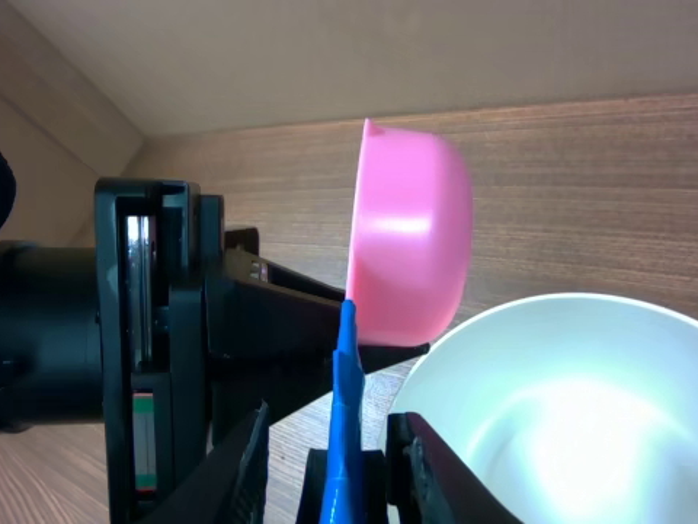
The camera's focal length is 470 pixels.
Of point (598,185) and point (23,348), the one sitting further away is point (598,185).
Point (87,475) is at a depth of 45.5 centimeters.
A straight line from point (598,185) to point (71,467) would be 55.5 centimeters long.
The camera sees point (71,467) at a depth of 47.0 centimeters.
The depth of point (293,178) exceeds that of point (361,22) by 11.4 centimeters.
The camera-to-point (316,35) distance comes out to 47.7 centimeters.
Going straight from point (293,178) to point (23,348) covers 45.1 centimeters.
